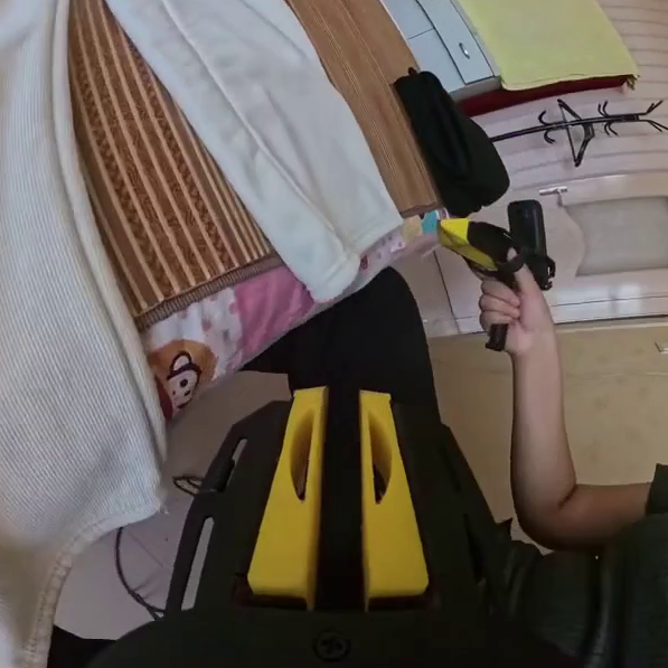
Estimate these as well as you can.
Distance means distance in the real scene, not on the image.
**The spot at pixel (374, 267) is how far from the spot at pixel (562, 246)? Roughly is fine. Write numbers in words.**
two hundred thirty-six centimetres

**What's the distance from my viewpoint to the spot at pixel (196, 659)? Roughly is fine. Write numbers in words.**
three centimetres

**how far away is the spot at pixel (562, 246) from the camera in this shot
Roughly is fine. Write numbers in words.**
two hundred four centimetres

**depth of the spot at pixel (598, 361)
Roughly is fine. Write numbers in words.**
one hundred sixteen centimetres

**What's the distance from my viewpoint to the spot at pixel (374, 267)? Roughly is fine. Write numbers in words.**
fifty centimetres

**Where along the depth axis is the spot at pixel (463, 317), counting from the camera? Roughly is fine. Write numbers in words.**
two hundred eighty-two centimetres

